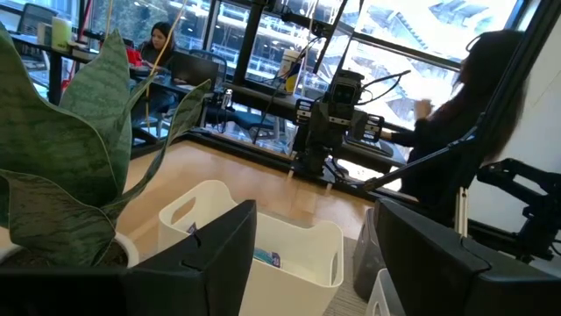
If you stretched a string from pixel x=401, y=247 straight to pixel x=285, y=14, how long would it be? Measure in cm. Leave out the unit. 134.7
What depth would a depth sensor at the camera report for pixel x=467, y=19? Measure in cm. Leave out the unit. 270.8
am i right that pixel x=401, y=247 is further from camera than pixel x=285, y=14 Nope.
